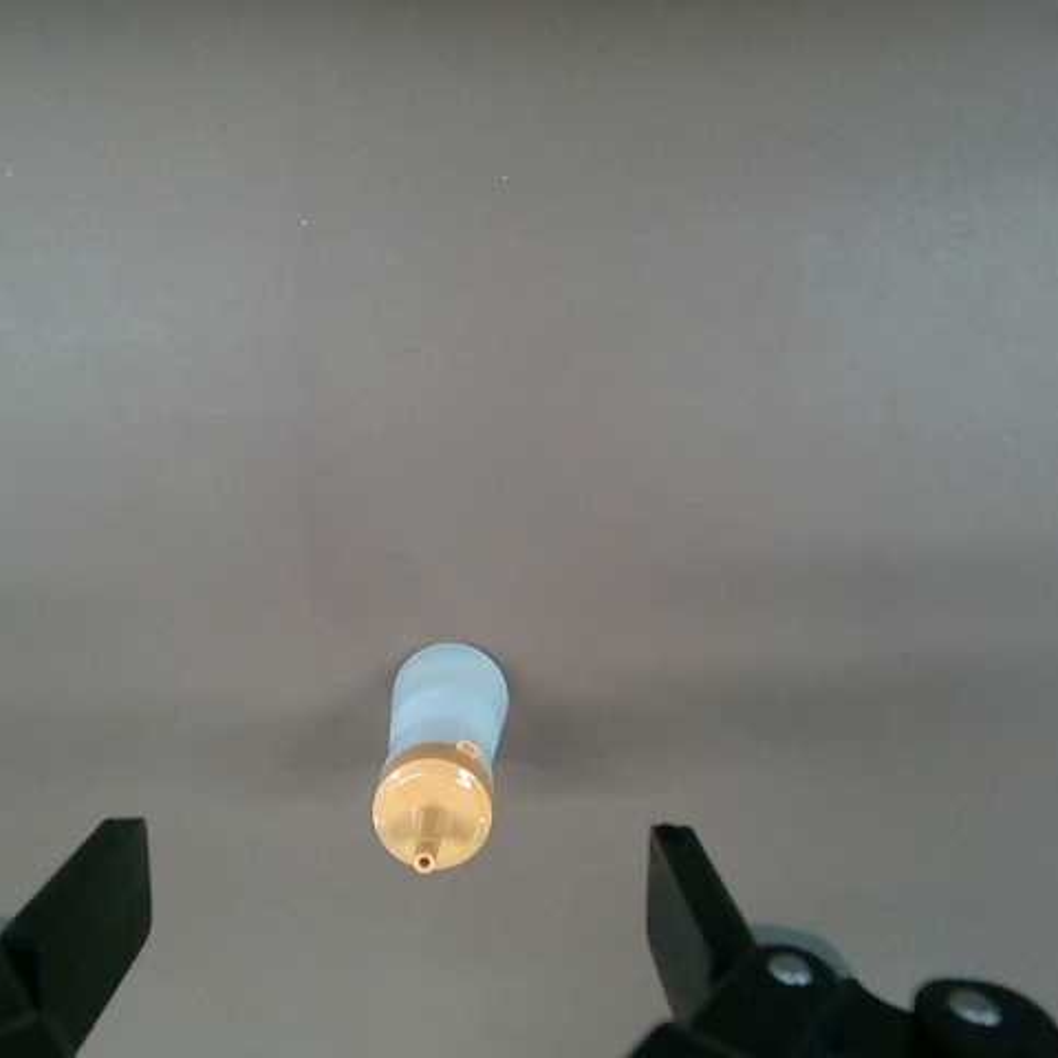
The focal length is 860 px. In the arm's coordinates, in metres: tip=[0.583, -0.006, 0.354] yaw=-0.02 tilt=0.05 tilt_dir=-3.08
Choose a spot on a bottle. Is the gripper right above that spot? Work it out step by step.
Bottle: pixel (439, 772)
Where the gripper would land: (466, 561)
Gap right in the image ≈ -0.008 m
Gap up in the image ≈ -0.068 m
Image right, in the arm's axes = (cos(yaw), sin(yaw)) = (cos(-0.02), sin(-0.02)) = (1.000, -0.020)
Image up, in the arm's axes = (-sin(yaw), cos(yaw)) = (0.020, 1.000)
Move = gap right · image right + gap up · image up = -0.008 · (1.000, -0.020) + (-0.068) · (0.020, 1.000) = (-0.009, -0.068) m
Goal = tip + move = (0.583, -0.006) + (-0.009, -0.068) = (0.574, -0.074) m
Length of the move = √((-0.009)² + (-0.068)²) = 0.069 m
Lined up (within 0.02 m)? 0.069 ≥ 0.02, so no
